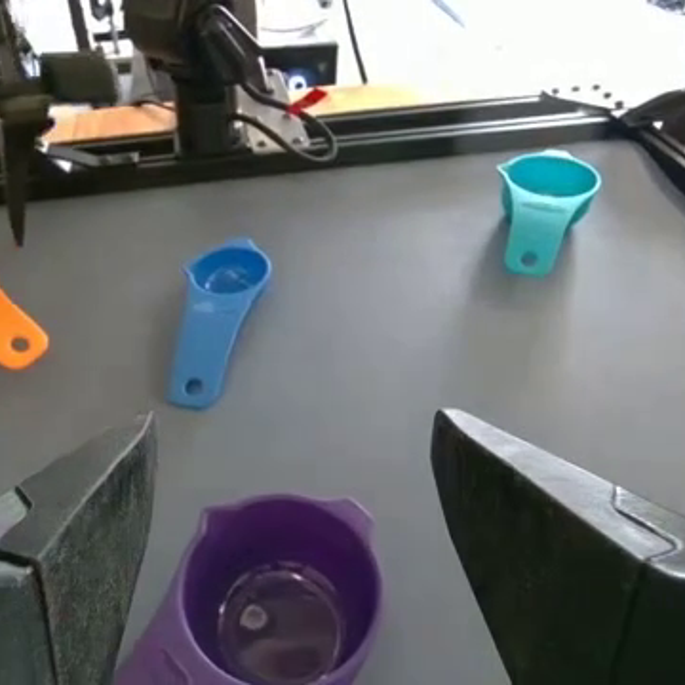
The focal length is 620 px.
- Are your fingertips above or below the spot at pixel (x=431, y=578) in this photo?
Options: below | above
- above
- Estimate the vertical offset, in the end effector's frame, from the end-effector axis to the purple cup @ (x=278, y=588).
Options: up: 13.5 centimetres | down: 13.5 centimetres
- down: 13.5 centimetres
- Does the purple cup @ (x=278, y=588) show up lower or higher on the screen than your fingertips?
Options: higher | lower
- lower
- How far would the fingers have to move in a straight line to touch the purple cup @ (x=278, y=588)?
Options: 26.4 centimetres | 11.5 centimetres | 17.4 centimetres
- 17.4 centimetres
